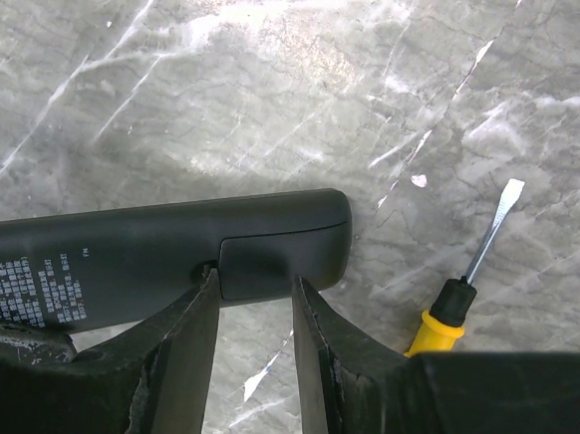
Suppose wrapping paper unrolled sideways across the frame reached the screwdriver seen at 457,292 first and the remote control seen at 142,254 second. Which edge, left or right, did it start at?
Right
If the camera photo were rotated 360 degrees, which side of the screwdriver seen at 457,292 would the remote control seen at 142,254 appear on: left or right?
Left
